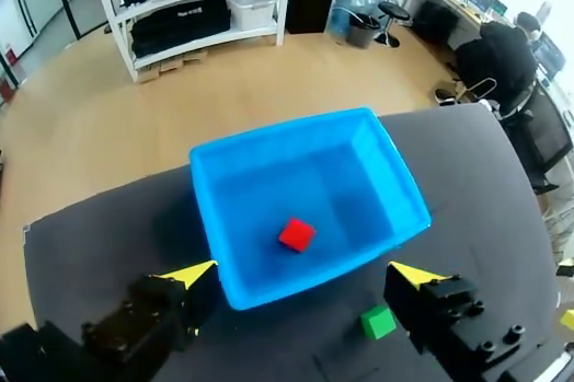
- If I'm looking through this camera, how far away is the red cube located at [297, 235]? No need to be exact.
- About 239mm
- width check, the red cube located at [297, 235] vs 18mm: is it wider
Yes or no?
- Yes
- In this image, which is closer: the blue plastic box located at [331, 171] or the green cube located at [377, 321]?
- The green cube
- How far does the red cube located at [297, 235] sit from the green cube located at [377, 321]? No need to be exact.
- About 137mm
